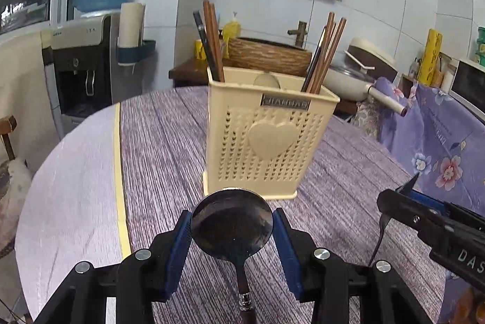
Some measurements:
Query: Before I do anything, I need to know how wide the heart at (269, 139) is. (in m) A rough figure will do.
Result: The heart at (269, 139): about 0.05 meters.
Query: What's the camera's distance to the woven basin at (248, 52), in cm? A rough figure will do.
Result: Close to 76 centimeters.
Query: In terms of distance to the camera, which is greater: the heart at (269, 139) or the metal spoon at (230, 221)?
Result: The heart is further away.
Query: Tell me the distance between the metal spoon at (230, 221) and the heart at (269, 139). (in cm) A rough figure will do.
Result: Looks like 13 centimeters.
